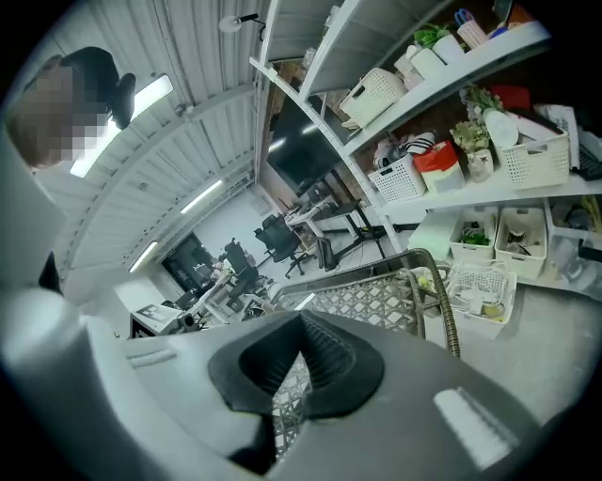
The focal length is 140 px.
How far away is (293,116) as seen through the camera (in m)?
0.96

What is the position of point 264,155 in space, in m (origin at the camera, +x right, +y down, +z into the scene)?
(-0.863, -1.974, 2.978)

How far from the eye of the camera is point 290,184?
181.3 cm

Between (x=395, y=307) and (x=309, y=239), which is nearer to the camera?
(x=395, y=307)

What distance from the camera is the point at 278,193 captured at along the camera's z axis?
12.989 ft

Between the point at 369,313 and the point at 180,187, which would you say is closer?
the point at 369,313

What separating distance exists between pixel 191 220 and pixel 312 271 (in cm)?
397.9

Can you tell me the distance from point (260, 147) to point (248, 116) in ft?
2.44

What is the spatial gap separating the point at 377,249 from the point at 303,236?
193.1cm

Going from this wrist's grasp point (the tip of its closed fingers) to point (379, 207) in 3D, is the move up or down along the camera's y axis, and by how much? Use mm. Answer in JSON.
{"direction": "up", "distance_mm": 252}

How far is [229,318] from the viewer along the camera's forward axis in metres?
2.59

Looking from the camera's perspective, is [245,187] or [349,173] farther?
[245,187]

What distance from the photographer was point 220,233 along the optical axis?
430.7 centimetres

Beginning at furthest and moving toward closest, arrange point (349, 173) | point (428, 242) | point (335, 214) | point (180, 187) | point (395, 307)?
point (180, 187)
point (349, 173)
point (335, 214)
point (428, 242)
point (395, 307)

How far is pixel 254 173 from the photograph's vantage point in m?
4.25

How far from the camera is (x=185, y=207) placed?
257.6 centimetres

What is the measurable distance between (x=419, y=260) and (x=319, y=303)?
31.6cm

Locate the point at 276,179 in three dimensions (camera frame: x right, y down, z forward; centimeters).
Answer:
(-65.6, -153.5, 344.6)

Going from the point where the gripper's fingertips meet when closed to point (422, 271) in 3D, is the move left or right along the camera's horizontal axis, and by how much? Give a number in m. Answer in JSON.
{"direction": "right", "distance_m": 0.291}

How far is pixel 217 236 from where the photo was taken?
4.28m

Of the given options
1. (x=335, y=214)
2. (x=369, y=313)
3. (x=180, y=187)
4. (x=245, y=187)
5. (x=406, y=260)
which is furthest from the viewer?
(x=245, y=187)

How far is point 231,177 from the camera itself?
366.7 cm

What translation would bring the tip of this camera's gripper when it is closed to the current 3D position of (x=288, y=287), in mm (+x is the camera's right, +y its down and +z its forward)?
(-55, 173, 529)

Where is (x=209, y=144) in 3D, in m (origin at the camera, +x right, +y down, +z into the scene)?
(-1.700, -1.759, 2.040)

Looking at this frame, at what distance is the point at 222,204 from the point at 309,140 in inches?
164.70

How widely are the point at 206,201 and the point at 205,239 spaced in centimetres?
128.5

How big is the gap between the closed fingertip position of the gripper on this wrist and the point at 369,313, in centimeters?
26.6
